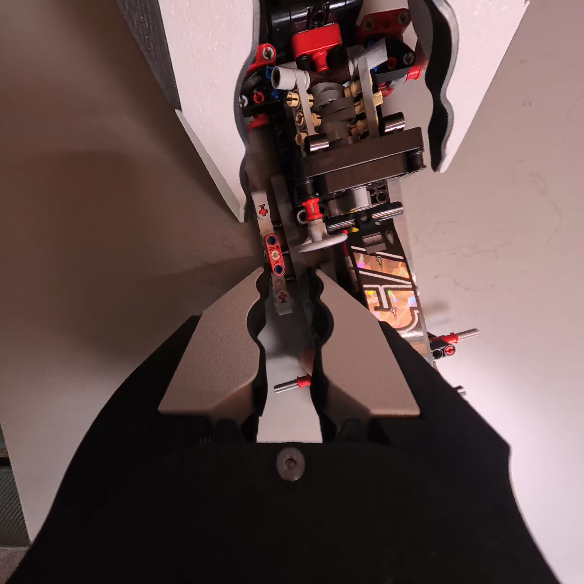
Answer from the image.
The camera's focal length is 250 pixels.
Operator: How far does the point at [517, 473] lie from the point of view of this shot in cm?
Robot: 20.4 cm
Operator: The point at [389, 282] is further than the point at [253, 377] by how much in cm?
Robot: 4.2 cm
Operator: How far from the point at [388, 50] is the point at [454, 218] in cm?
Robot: 9.9 cm
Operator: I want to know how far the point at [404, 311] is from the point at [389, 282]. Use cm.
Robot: 1.5 cm
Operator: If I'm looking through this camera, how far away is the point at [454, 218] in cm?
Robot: 15.8 cm
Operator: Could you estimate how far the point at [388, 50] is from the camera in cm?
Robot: 11.4 cm
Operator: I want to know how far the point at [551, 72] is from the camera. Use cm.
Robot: 14.6 cm
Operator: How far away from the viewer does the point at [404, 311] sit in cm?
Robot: 11.3 cm
